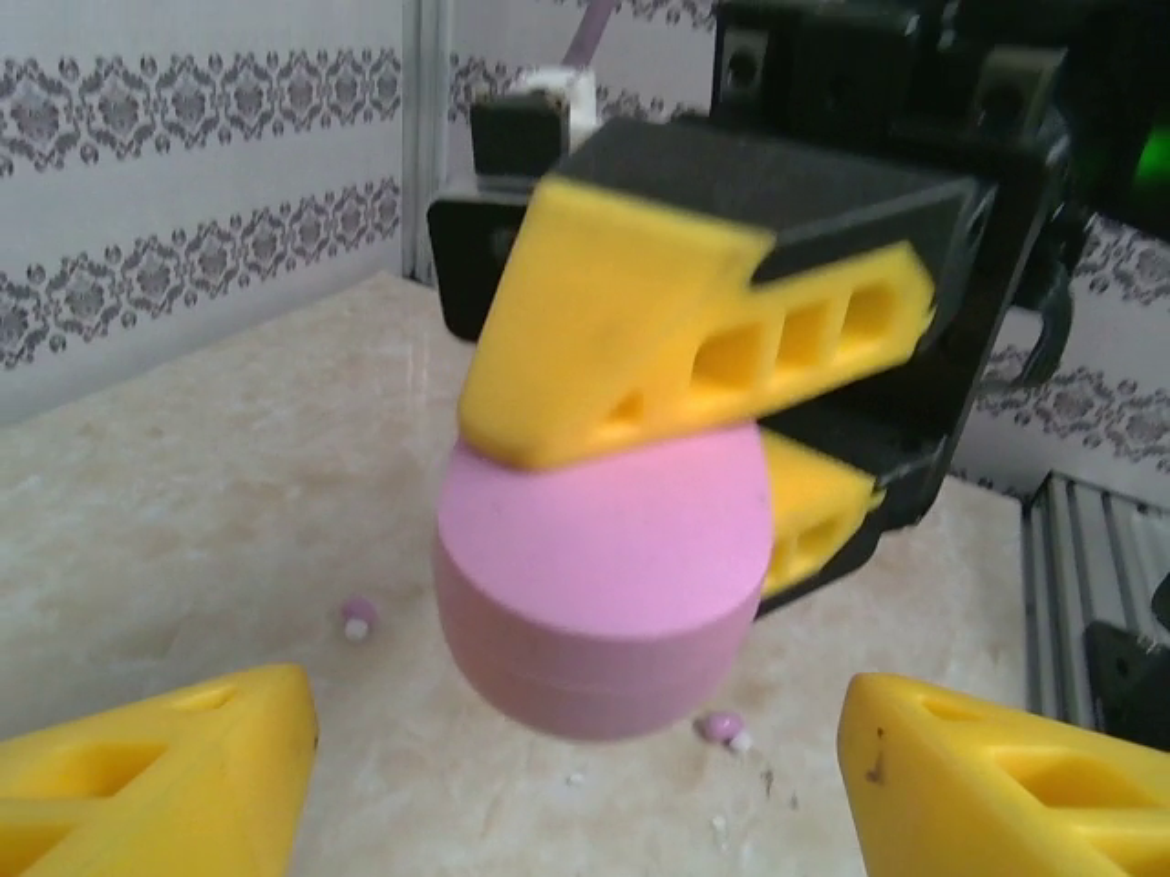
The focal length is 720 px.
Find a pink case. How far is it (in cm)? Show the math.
Pixel: (604, 585)
Edges: (437, 598), (764, 576)
Span in pixels = √((764 − 437)² + (598 − 576)²) = 328 px
Physical span ≈ 3.6 cm
Distance from the camera = focal length × physical span / span in pixels = 720 × 3.6 / 328 = 7.9 cm
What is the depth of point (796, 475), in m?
0.122
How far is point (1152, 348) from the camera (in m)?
0.590
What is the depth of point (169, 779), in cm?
6.3
